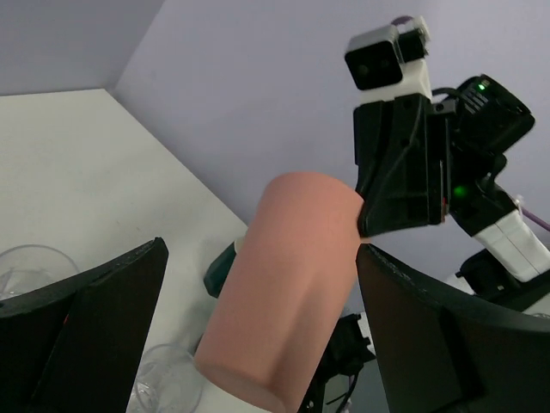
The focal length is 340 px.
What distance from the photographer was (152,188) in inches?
27.44

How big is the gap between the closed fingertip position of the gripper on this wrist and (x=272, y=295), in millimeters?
38

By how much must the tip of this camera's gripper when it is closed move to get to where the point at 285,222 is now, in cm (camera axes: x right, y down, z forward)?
(1.3, -1.0, 4.8)

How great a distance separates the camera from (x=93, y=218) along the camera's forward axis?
1.793 feet

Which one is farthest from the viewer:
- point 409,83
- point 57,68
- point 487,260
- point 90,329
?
point 57,68

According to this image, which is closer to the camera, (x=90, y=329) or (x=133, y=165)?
(x=90, y=329)

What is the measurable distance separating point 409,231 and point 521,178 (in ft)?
0.830

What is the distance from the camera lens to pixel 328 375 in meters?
0.612

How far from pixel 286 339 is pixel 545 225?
76.5 centimetres

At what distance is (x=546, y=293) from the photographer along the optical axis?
0.473 metres

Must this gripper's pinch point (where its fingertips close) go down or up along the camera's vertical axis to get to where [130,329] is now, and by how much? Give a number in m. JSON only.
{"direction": "down", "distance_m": 0.024}

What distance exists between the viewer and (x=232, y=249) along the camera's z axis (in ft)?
1.882

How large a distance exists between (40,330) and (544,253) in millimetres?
556

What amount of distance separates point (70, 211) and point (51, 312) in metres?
0.525

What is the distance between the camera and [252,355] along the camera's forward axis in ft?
0.527

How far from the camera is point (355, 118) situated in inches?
11.18

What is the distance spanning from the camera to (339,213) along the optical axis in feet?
0.672

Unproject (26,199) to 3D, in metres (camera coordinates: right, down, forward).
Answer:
(-0.361, -0.014, 0.485)

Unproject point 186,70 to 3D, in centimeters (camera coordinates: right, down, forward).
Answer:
(-20.7, -32.7, 79.1)

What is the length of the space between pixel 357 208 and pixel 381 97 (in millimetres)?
126

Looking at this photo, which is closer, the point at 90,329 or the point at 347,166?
the point at 90,329

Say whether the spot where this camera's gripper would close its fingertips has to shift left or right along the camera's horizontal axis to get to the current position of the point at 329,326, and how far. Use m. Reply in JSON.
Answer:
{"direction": "right", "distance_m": 0.037}

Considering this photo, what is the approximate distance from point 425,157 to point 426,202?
3.4 centimetres

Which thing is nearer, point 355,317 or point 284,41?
point 355,317

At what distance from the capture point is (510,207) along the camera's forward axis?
366 millimetres

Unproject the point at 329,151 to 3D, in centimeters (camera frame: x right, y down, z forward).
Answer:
(13.1, -13.5, 78.8)

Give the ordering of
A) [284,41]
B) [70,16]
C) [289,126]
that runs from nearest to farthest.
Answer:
[70,16]
[284,41]
[289,126]
